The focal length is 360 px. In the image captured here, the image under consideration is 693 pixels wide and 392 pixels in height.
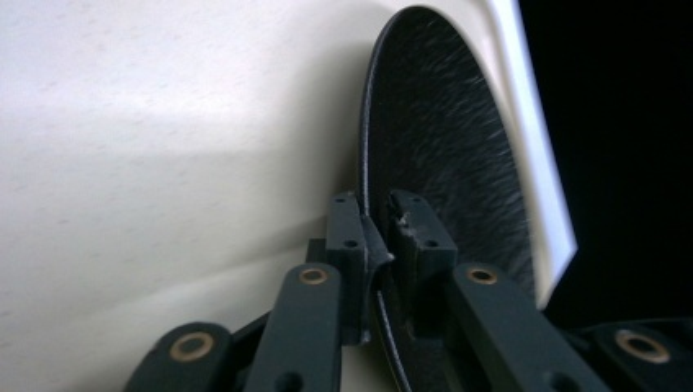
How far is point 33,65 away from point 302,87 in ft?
0.24

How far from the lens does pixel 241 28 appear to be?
0.357ft

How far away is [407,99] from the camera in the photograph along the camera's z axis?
173mm

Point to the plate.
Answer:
[442,137]

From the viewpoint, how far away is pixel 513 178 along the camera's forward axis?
231 mm

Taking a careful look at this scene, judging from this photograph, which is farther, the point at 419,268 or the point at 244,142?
the point at 244,142

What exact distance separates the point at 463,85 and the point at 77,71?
0.18 metres

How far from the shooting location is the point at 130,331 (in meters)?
0.07

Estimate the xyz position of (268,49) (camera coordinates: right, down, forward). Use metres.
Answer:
(-0.026, -0.048, 0.116)

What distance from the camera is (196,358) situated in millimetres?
51

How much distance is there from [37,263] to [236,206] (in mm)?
43

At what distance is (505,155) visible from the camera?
22.7cm

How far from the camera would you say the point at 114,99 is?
79 mm

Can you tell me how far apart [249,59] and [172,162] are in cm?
4.3

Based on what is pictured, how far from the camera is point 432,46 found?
0.586 ft

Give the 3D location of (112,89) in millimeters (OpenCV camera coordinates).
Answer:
(-53, -24, 79)

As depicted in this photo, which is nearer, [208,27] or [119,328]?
[119,328]

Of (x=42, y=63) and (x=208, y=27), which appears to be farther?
(x=208, y=27)
